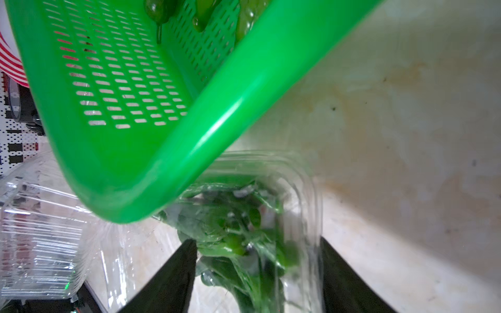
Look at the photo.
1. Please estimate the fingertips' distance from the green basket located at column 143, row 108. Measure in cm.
12.5 centimetres.
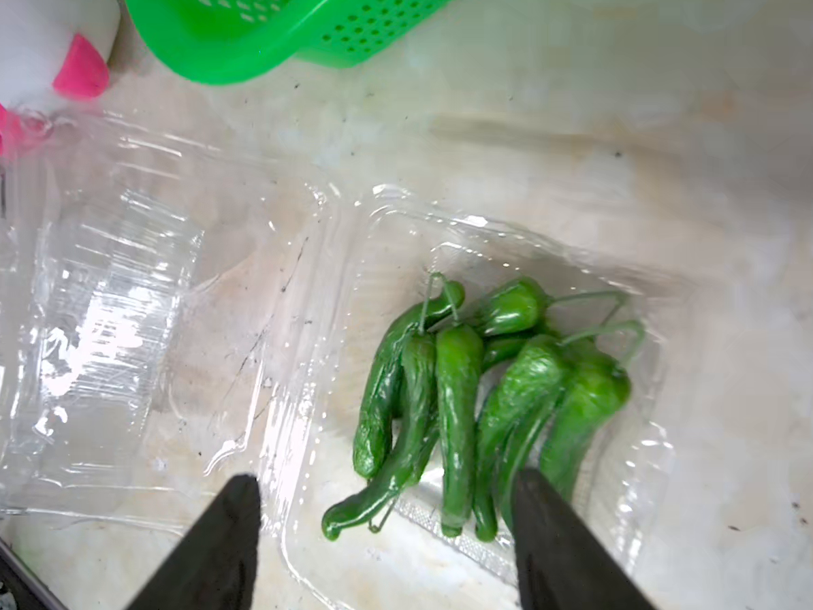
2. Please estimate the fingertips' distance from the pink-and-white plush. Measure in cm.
37.3 centimetres.
